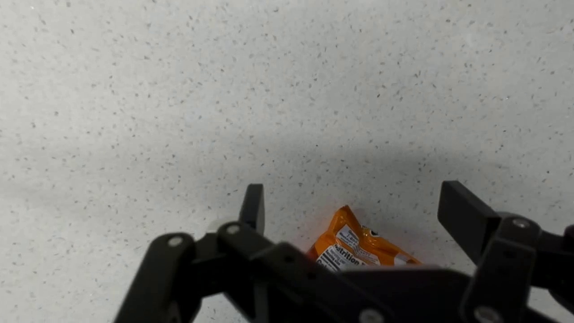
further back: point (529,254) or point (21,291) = point (21,291)
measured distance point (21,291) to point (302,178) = 26 centimetres
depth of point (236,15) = 22 centimetres
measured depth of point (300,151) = 25 centimetres
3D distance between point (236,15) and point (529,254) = 21 centimetres
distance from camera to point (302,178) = 26 centimetres
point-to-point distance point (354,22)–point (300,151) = 10 centimetres
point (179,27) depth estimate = 22 centimetres
